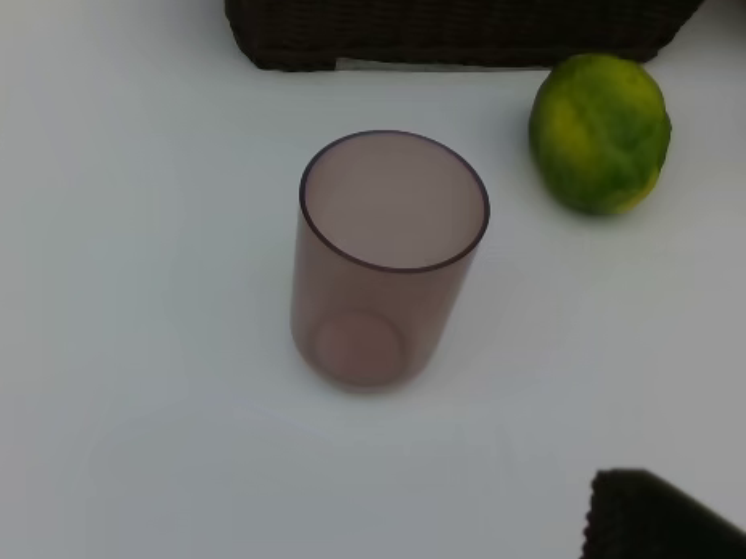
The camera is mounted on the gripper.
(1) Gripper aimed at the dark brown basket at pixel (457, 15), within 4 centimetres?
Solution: no
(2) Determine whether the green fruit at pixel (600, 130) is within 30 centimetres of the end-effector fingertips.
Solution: no
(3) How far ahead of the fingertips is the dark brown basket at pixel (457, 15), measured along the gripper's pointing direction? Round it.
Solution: 16 inches
